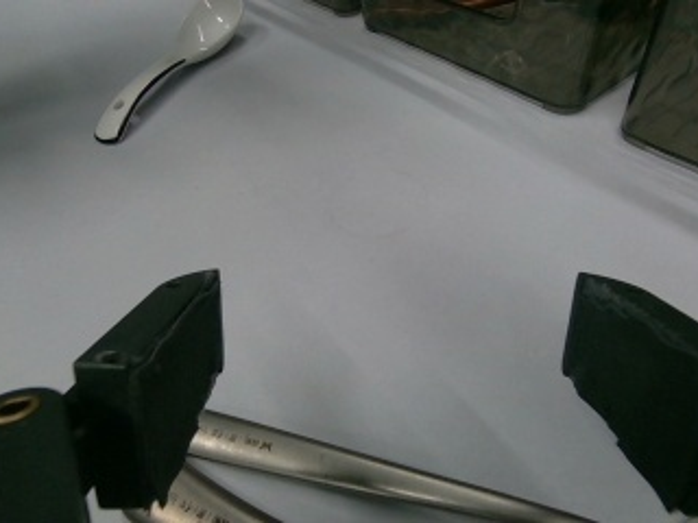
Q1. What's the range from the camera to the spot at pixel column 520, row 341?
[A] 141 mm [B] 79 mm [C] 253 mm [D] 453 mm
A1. A

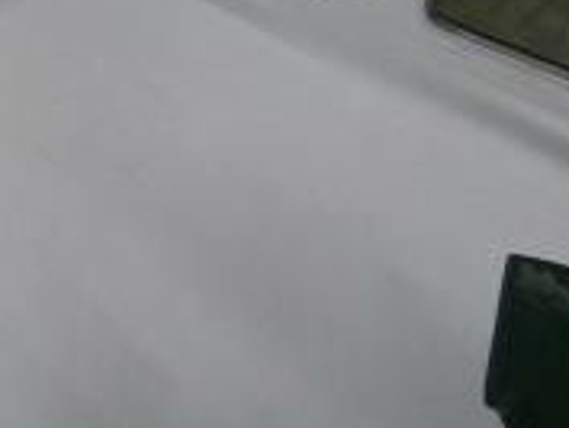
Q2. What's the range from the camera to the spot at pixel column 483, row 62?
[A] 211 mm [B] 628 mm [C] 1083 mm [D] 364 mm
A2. A

